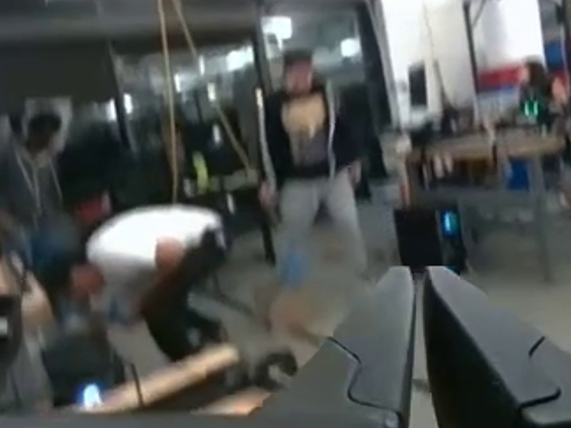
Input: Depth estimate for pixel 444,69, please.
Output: It's about 403.2 centimetres away.
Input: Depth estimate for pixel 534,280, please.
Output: It's about 297.4 centimetres away.
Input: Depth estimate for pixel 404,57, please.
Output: It's about 402.2 centimetres away.
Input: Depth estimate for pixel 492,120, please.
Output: It's about 320.7 centimetres away.
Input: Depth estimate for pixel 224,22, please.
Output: It's about 395.7 centimetres away.
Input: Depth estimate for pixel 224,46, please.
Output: It's about 396.3 centimetres away.
